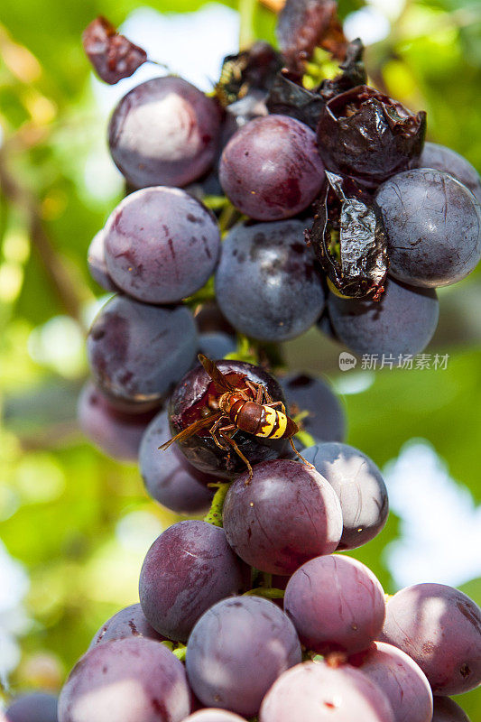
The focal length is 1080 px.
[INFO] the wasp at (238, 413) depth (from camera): 22 cm
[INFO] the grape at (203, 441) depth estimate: 22 cm
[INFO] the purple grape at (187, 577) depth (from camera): 22 cm
